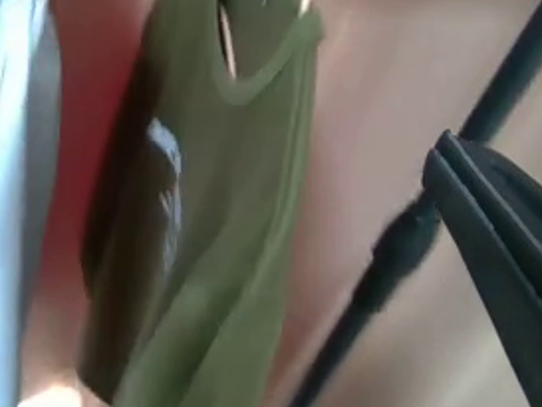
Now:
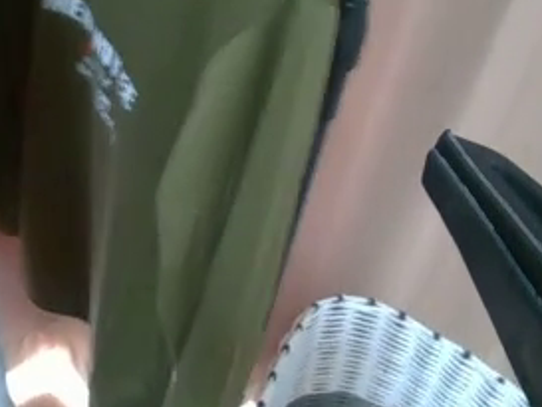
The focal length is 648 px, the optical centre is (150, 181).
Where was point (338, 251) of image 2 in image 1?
[363, 387]
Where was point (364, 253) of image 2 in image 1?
[389, 396]
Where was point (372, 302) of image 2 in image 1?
out of view
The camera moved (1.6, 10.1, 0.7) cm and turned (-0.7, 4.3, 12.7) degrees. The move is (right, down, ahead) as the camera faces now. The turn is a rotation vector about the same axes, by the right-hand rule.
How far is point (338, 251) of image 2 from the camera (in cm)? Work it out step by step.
Same point in image 1: (363, 387)
Lens distortion: small
Corrected for the turn = (363, 387) rotated by (0.7, -4.3, -12.7) degrees = (348, 329)
Shift in y = 329 - 251 = 78 px
Pixels from centre = 329 - 181 = 148 px
Depth = (focal length * move down - pixels from centre * move ahead) / shift = (648 * 10.1 - 148 * 0.7) / 78 = (6544.8 - 103.6) / 78 = 6441.2 / 78 = 82.6 cm
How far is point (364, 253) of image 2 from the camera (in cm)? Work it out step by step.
Same point in image 1: (389, 396)
Lens distortion: small
Corrected for the turn = (389, 396) rotated by (0.7, -4.3, -12.7) degrees = (374, 331)
Shift in y = 331 - 253 = 78 px
Pixels from centre = 331 - 181 = 150 px
Depth = (focal length * move down - pixels from centre * move ahead) / shift = (648 * 10.1 - 150 * 0.7) / 78 = (6544.8 - 105) / 78 = 6439.8 / 78 = 82.6 cm
